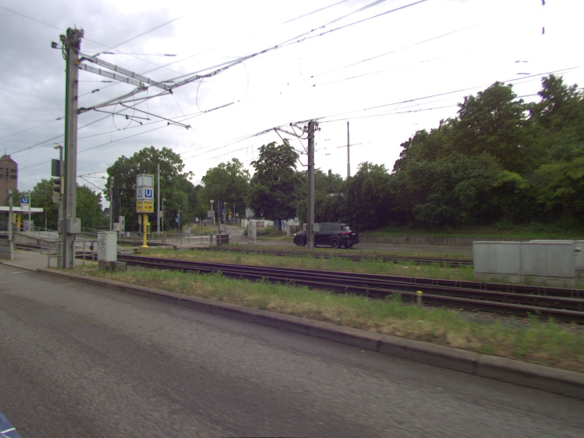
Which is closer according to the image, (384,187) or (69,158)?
(69,158)

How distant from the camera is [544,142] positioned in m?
35.4

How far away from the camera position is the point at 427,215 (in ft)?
93.2

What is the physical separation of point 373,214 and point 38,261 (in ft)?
80.9

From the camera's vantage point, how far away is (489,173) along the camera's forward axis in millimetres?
25906

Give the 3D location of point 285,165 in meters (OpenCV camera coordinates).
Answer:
(-0.90, -6.49, 45.34)

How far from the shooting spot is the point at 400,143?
5911cm

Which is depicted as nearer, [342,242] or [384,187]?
[342,242]

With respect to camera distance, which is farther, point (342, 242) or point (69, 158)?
point (342, 242)

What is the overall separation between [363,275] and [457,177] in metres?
19.1

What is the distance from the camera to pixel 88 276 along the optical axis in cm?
949

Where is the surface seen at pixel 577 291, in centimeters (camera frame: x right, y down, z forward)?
(628, 154, 848)

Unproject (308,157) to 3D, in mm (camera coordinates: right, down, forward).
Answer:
(1078, -3825, 23576)

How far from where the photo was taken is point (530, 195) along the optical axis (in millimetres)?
25949

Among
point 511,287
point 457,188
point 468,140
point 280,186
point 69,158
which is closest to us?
point 511,287

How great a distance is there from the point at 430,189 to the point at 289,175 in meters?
20.4

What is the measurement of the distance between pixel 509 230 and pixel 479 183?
3.75 metres

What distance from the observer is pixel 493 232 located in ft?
86.3

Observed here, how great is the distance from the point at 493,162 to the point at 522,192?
274cm

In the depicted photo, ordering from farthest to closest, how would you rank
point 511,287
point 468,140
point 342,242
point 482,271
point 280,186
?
point 280,186
point 468,140
point 342,242
point 482,271
point 511,287

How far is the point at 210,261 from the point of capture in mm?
15558

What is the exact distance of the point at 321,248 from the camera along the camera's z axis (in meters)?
26.8

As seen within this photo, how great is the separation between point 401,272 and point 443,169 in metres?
18.8
